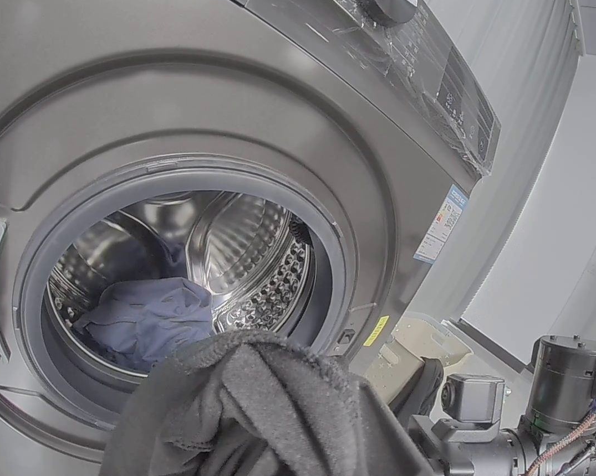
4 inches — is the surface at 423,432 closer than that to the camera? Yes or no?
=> no
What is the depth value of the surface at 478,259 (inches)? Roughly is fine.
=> The surface at 478,259 is at a depth of 72 inches.
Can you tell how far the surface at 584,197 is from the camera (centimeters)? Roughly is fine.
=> In this image, the depth of the surface at 584,197 is roughly 156 centimeters.
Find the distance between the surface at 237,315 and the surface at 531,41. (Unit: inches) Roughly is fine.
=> The direct distance between the surface at 237,315 and the surface at 531,41 works out to 78 inches.
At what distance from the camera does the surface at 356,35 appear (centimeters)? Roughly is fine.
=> The surface at 356,35 sits 18 centimeters from the camera.
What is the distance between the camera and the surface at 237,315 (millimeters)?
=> Seen from the camera, the surface at 237,315 lies at a depth of 608 millimeters.
